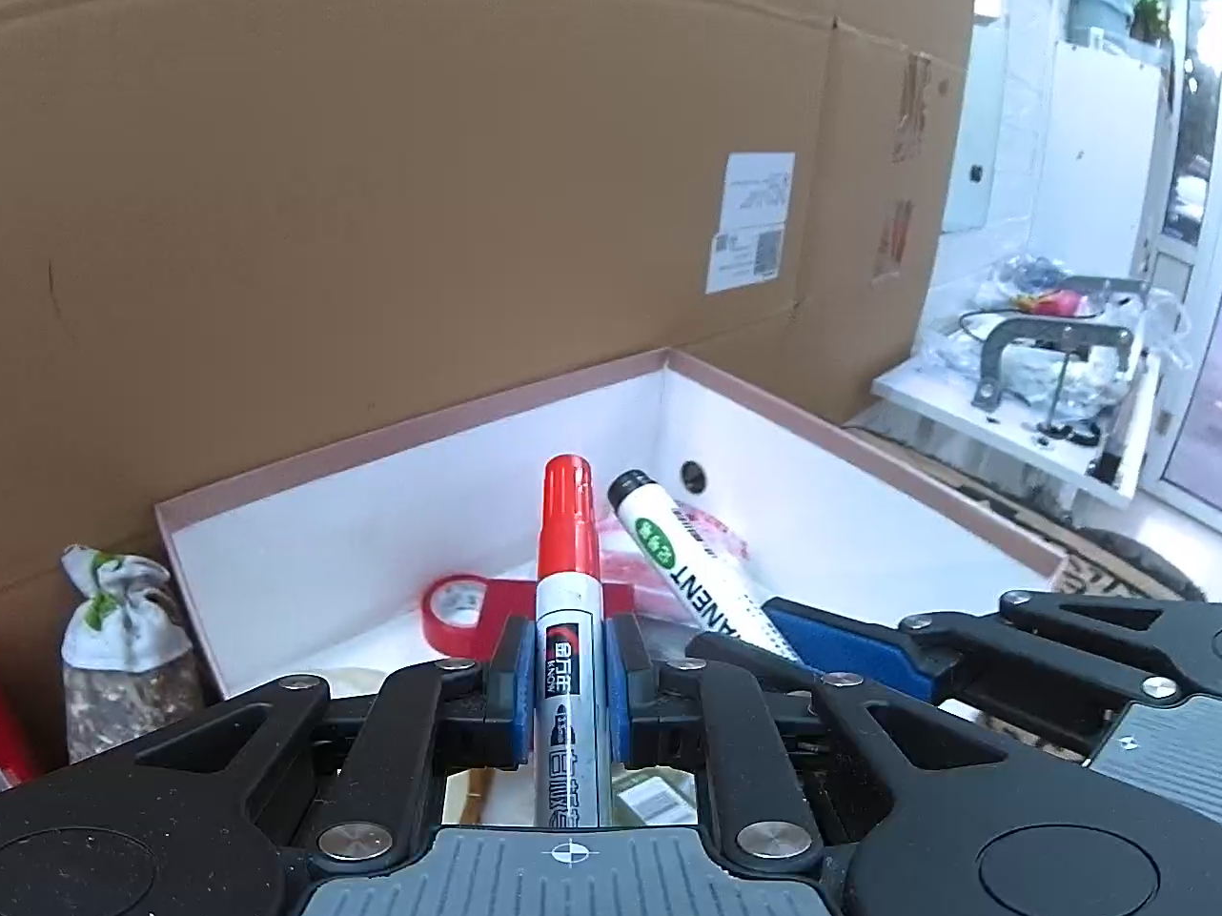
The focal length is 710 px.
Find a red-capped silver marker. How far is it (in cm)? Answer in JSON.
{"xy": [567, 580], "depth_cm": 15.8}
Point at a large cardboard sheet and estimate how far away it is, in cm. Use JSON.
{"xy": [346, 151], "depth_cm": 25.2}
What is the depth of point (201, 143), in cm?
21.3
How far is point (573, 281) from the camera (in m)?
0.361
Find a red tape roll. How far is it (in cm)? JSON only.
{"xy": [456, 608], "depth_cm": 37.0}
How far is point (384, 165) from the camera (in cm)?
26.5
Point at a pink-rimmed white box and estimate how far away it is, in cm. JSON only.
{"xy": [365, 522], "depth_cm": 33.7}
